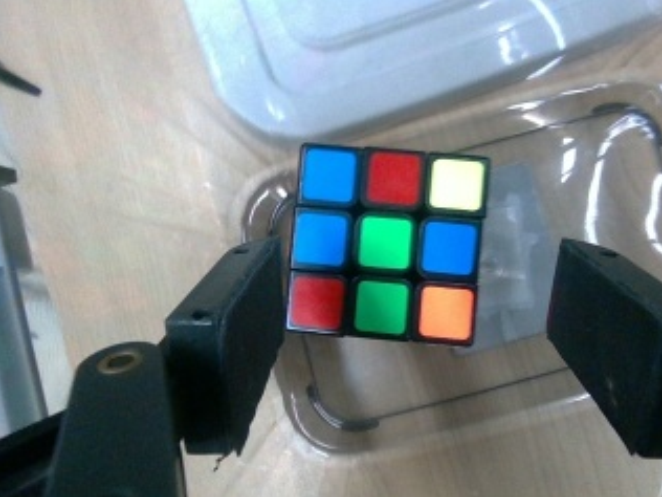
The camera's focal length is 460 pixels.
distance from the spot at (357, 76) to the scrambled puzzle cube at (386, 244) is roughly 9.8 cm
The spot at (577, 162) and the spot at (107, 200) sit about 20.4 cm from each other.
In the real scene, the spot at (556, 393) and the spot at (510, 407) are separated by 2.0 cm, point to point.
